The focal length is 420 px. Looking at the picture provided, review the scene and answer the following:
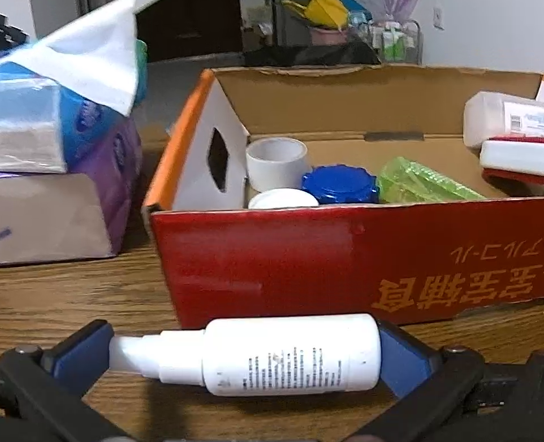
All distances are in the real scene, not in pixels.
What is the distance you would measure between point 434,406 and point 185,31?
4.60 m

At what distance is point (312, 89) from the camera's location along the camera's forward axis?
0.35 metres

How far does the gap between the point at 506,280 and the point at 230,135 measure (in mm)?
216

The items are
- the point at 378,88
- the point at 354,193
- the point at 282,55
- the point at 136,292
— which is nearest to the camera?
the point at 136,292

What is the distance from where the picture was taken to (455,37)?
55.26 inches

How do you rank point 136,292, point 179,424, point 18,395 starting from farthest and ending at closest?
point 136,292 > point 179,424 > point 18,395

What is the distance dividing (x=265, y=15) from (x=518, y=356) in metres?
4.21

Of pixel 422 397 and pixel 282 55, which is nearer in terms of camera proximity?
pixel 422 397

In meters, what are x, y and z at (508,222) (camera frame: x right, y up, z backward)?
(0.097, -0.001, -0.154)

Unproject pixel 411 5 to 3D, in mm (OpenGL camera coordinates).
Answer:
(662, 989, -1704)

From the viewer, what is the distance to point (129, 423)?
0.15 metres

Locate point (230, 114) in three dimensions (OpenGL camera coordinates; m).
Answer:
(-0.033, 0.086, -0.335)

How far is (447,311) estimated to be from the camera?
0.18m

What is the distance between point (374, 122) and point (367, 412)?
27.4 centimetres

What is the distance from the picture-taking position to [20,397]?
7.1 cm

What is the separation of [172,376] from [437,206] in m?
0.11

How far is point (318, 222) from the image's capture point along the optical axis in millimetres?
152

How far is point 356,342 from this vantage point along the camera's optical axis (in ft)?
0.43

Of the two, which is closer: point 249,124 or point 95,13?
point 95,13

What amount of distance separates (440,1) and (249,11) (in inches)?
117.85

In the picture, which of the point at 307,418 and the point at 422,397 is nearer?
the point at 422,397

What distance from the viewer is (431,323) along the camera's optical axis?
7.46 inches

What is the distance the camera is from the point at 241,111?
0.36 meters
